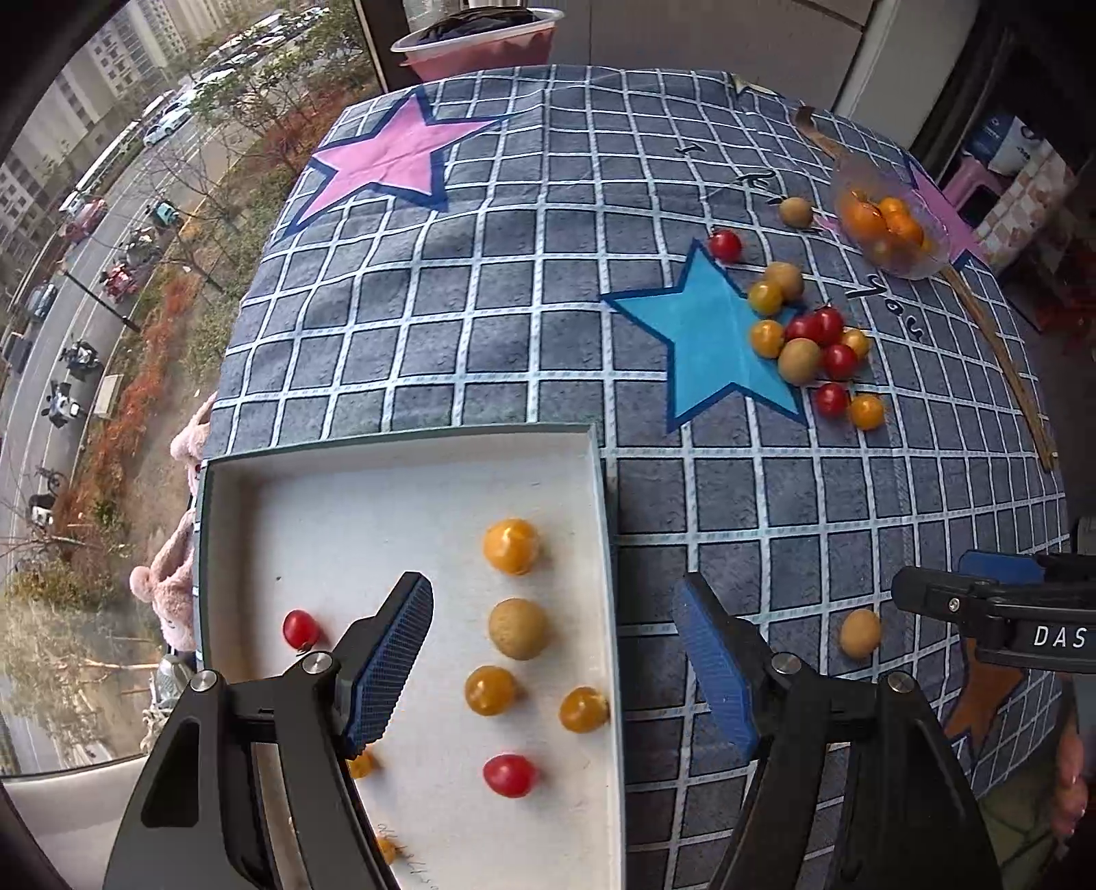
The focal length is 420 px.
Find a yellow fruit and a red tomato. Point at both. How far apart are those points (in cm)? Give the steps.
Yellow fruit: at (512, 542), depth ≈ 17.8 cm
Red tomato: at (512, 777), depth ≈ 15.1 cm
Gap in the image plane ≈ 10.6 cm
Depth gap = 17.8 - 15.1 = 2.7 cm
Total distance = √(gap in the image plane² + depth gap²) = √(10.6² + 2.7²) = 10.9 cm
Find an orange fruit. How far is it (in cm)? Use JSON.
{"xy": [865, 409], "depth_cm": 20.0}
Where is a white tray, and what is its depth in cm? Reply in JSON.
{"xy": [317, 526], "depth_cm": 20.2}
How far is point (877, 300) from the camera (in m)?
0.24
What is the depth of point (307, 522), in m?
0.20
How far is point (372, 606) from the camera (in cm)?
19.1
